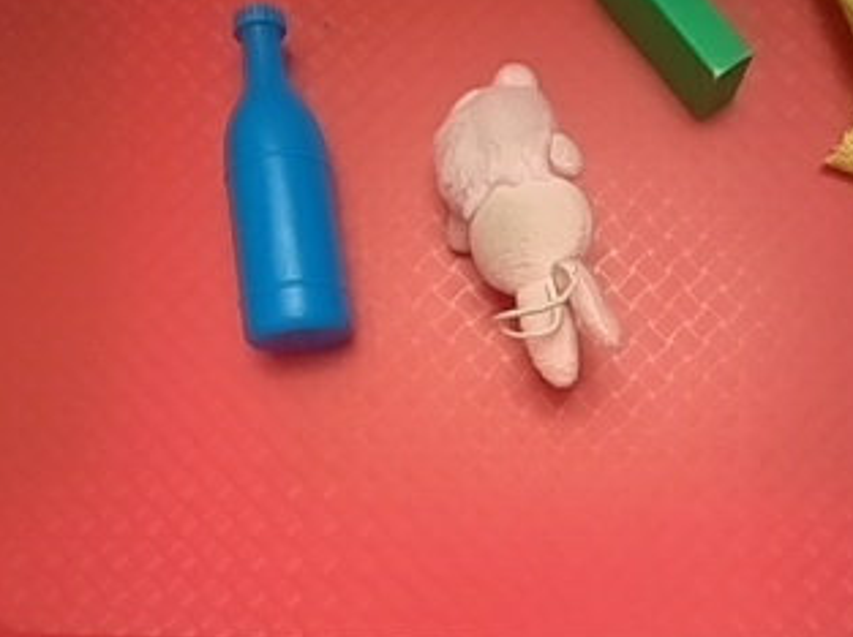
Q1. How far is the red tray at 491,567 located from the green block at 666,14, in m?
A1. 0.181 m

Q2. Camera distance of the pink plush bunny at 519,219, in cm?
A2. 25.7 cm

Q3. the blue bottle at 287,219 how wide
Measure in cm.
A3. 3.3 cm

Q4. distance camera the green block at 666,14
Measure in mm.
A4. 274 mm

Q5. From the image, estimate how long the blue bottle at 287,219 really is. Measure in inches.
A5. 4.5 in

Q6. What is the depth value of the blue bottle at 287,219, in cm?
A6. 27.1 cm

